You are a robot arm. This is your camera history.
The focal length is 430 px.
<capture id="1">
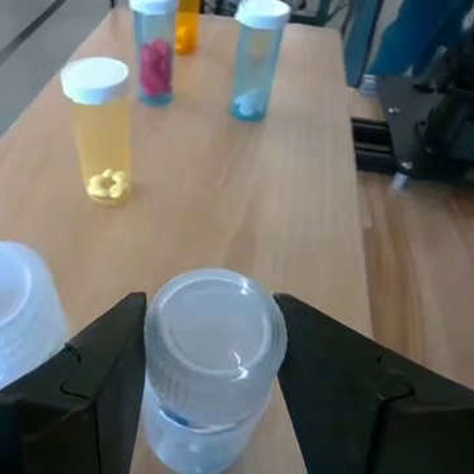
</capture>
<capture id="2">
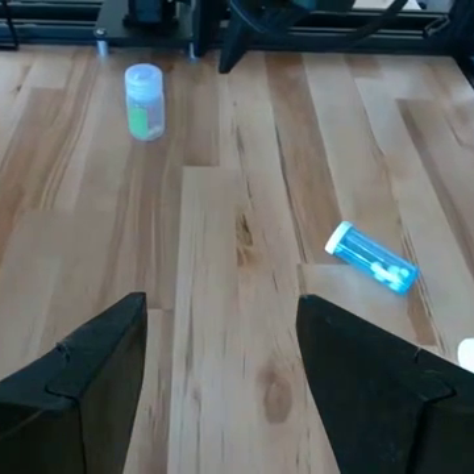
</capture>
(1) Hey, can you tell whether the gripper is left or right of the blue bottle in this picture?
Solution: Left.
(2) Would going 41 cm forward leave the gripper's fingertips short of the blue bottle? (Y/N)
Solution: N.
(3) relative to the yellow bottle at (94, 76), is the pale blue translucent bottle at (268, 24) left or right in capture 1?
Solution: Right.
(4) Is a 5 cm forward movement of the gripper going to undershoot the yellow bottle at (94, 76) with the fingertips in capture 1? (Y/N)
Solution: Y.
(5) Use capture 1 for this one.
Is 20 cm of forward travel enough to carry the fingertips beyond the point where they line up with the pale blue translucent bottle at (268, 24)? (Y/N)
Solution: Y.
